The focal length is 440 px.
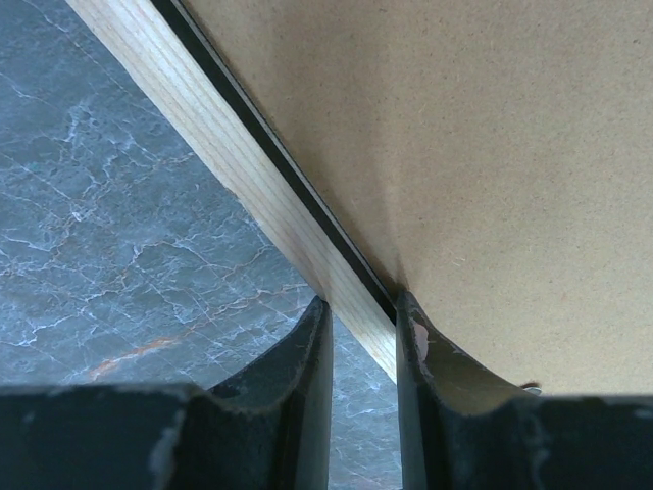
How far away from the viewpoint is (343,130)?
4.77 inches

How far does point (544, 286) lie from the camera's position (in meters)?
0.149

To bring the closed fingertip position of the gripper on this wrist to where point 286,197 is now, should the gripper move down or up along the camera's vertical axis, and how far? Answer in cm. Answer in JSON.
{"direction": "up", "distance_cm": 3.3}

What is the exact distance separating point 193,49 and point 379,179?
0.192 ft

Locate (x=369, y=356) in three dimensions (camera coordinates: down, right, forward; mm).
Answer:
(44, 17, 173)

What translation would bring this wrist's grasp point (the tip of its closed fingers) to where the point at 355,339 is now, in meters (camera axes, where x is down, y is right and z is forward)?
(0.016, -0.002, 0.017)

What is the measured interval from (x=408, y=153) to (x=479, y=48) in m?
0.032

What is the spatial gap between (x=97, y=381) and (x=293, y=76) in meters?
0.173

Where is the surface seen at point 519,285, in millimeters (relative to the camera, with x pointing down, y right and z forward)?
(14, 68, 149)

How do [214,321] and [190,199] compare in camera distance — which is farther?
[214,321]

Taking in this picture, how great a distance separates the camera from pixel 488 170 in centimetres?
12.4

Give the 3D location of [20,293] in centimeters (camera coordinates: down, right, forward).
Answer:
(1.8, -11.4, 17.6)

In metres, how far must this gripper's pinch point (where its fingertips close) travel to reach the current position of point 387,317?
0.035

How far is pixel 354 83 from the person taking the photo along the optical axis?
0.113 metres

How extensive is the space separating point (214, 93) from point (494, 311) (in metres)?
0.118

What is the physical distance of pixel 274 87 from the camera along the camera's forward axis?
11.6 cm

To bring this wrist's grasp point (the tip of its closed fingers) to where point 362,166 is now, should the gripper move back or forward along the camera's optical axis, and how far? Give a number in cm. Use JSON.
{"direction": "back", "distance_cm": 2.1}

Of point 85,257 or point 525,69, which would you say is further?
point 85,257

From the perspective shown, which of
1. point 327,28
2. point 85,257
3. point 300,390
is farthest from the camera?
point 85,257

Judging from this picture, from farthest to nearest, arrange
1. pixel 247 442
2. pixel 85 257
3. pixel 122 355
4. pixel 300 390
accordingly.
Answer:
pixel 122 355 > pixel 85 257 > pixel 300 390 > pixel 247 442

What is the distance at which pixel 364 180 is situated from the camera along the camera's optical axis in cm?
13.0

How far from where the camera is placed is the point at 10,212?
0.151m

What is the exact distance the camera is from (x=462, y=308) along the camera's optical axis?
0.518 feet

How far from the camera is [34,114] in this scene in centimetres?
12.8

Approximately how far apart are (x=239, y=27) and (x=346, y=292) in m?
0.086

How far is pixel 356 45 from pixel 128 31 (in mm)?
54

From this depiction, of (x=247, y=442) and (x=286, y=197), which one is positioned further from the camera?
(x=286, y=197)
